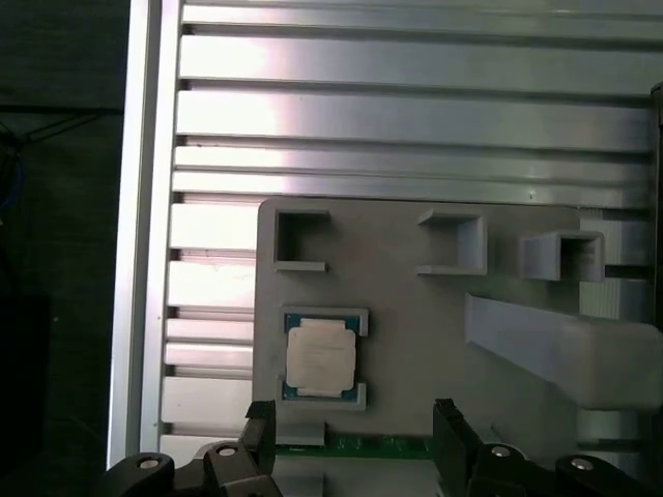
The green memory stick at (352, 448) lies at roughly 10.0in from the camera.
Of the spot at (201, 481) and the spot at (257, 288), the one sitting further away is the spot at (257, 288).
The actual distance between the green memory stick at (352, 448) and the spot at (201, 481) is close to 6.8in.
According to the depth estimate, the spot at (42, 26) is 46.6in from the camera.
